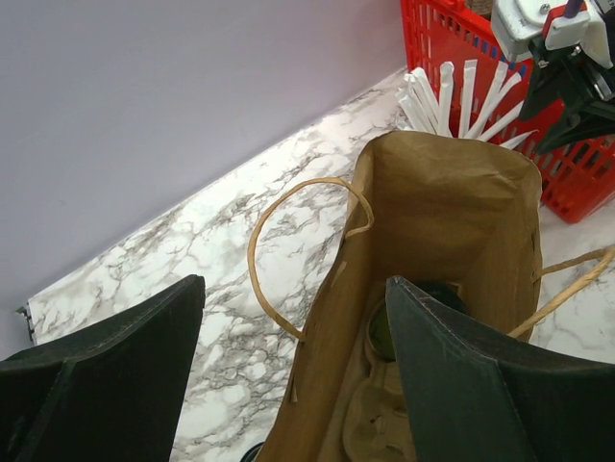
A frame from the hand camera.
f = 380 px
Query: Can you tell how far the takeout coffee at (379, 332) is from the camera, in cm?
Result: Close to 48.2cm.
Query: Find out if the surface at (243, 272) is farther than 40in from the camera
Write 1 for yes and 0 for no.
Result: 0
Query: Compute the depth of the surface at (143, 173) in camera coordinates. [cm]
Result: 62.8cm, roughly.
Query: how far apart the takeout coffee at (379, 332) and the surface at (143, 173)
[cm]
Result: Roughly 45.6cm.
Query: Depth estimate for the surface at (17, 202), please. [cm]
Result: 54.5cm or so.
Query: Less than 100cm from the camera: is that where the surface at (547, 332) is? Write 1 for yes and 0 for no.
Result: 1
